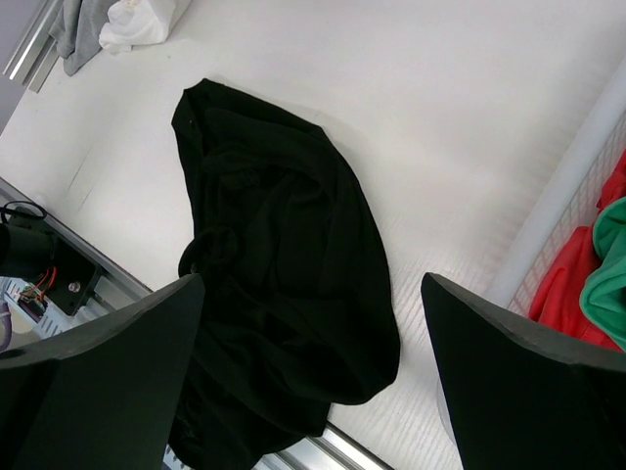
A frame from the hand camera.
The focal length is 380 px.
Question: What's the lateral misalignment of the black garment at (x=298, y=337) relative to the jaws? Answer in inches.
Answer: Left: 0.5 in

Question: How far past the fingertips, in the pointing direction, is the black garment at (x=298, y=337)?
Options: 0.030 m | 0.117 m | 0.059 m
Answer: 0.059 m

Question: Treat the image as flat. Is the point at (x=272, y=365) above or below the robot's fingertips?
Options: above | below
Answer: below

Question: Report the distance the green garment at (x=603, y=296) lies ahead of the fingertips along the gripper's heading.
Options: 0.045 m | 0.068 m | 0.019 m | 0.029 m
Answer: 0.029 m

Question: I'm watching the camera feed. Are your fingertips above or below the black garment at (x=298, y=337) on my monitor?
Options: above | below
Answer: above

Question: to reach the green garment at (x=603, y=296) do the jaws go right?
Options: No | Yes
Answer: Yes

